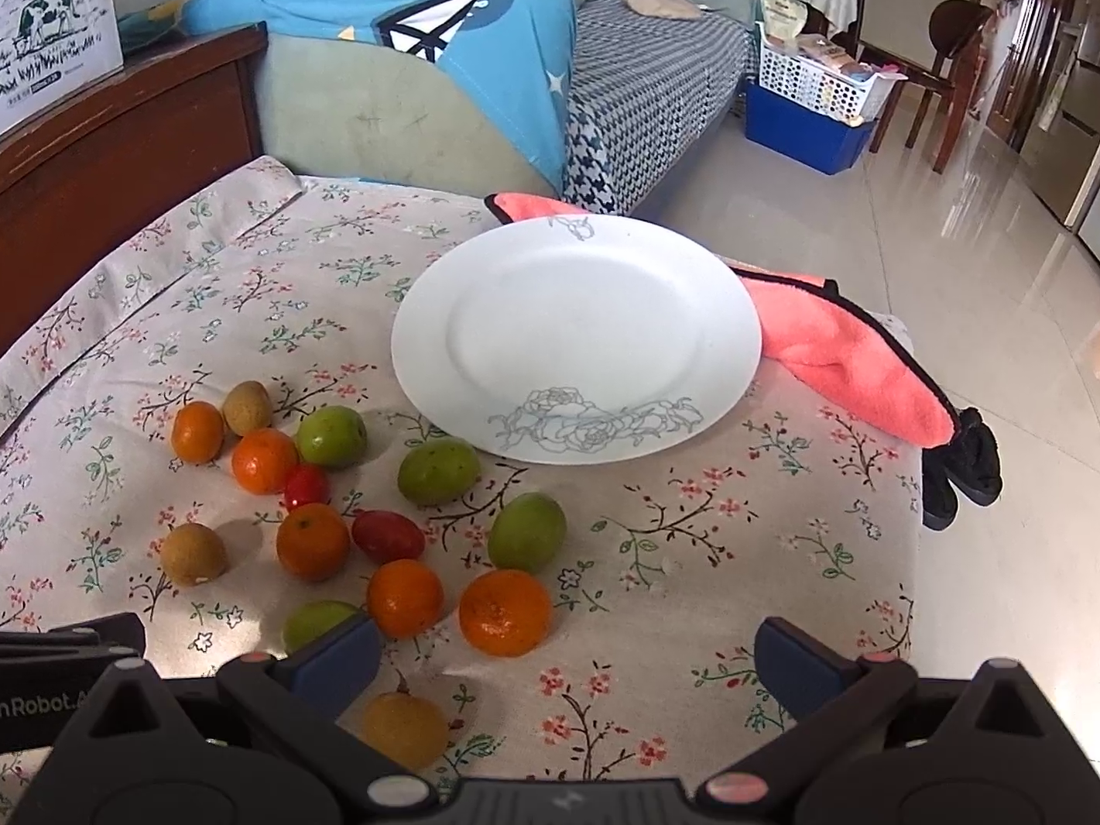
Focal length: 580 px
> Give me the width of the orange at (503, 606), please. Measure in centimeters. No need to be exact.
Best guess: 3 cm.
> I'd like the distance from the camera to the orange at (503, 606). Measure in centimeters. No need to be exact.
About 20 cm.
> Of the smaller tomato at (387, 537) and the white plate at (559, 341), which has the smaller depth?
The smaller tomato, I think.
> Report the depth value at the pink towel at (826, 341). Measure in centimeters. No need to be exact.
Approximately 31 cm.
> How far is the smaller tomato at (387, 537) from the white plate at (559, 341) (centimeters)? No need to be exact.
Somewhere around 15 cm.
